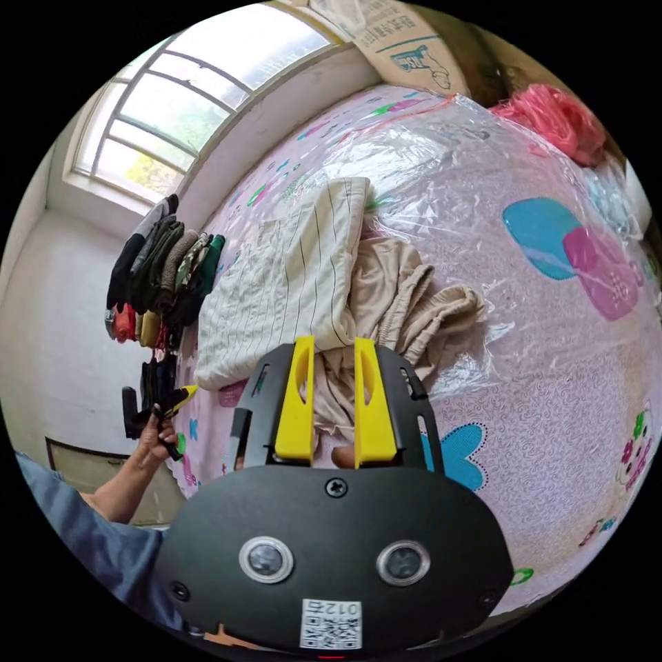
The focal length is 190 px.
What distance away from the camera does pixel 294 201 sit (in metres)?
0.602

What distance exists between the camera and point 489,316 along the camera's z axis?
0.202 meters

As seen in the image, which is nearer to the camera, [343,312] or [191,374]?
[343,312]

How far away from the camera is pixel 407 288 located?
0.253 m

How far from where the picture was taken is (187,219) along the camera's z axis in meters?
1.913

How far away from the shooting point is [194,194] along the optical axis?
1.603 metres

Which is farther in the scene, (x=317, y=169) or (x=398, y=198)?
(x=317, y=169)

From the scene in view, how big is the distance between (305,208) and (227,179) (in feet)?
7.400

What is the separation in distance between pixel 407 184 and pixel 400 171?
0.202 feet

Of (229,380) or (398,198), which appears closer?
(398,198)

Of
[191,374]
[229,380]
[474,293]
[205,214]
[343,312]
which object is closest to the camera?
[474,293]

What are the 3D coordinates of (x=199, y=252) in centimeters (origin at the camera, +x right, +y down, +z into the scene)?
(-66.7, -43.2, 78.5)

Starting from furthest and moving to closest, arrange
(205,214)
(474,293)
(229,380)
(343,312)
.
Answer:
(205,214) > (229,380) > (343,312) > (474,293)

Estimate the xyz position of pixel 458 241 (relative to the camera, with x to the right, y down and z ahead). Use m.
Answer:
(0.201, -0.155, 0.250)

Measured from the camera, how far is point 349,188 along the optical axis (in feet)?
1.126

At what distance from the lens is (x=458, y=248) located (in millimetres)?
247

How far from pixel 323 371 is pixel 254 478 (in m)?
0.263

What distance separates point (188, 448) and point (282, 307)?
867mm

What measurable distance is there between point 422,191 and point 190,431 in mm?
1163

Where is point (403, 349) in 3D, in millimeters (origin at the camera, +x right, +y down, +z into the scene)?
(94, 15, 248)

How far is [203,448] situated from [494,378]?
2.930ft

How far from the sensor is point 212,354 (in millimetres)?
531

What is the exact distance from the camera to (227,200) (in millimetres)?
1666
